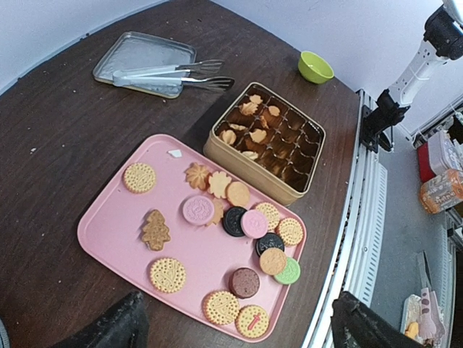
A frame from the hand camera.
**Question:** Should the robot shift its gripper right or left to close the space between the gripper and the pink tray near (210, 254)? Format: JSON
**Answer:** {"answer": "left"}

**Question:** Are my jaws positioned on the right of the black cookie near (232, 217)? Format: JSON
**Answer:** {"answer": true}

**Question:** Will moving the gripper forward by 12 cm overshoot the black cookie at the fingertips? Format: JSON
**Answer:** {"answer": false}

